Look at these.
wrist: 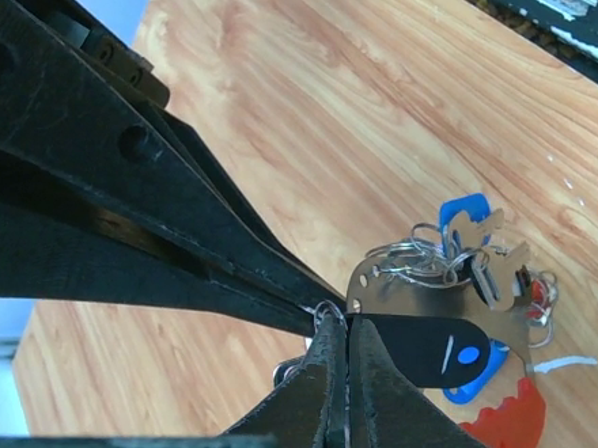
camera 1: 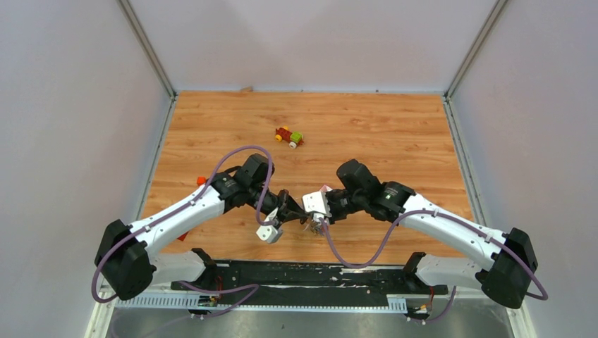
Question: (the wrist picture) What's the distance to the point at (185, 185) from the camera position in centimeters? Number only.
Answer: 13.4

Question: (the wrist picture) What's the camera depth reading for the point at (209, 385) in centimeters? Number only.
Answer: 48.4

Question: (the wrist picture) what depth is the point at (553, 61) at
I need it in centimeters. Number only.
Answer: 28.7

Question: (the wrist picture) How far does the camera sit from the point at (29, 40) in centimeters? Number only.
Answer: 10.0

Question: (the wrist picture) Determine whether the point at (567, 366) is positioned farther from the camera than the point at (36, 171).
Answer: yes

